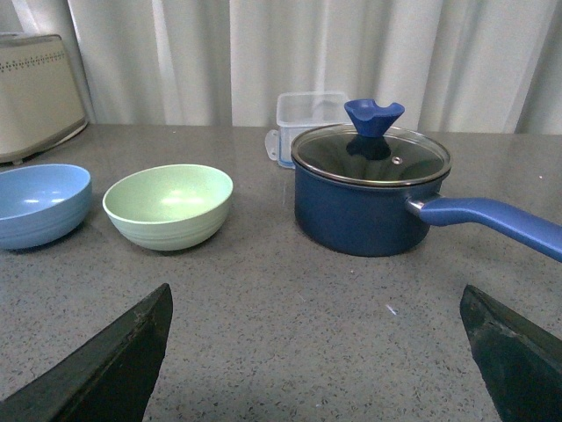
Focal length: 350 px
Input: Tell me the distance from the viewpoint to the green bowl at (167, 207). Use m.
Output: 0.432 metres
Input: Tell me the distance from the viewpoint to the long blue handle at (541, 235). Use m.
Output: 0.235 metres
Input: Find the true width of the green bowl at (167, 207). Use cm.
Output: 12.5 centimetres
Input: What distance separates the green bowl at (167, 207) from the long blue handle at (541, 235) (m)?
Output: 0.374 metres
